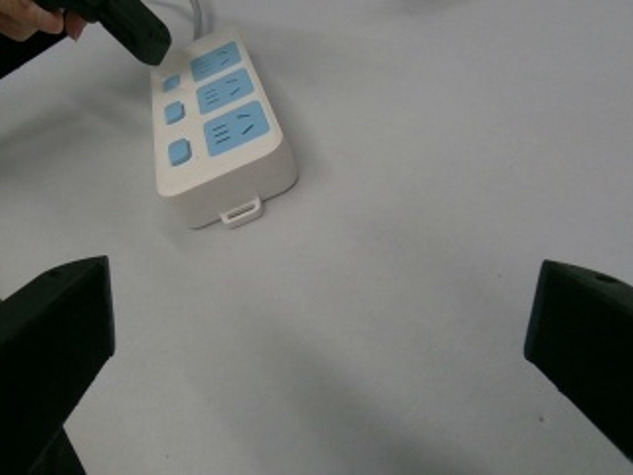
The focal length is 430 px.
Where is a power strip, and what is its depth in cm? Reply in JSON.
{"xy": [226, 167], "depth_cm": 21.0}
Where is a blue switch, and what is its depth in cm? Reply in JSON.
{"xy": [180, 147], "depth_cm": 23.1}
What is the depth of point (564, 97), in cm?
20.4
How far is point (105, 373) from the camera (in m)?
0.197
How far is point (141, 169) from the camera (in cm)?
29.0
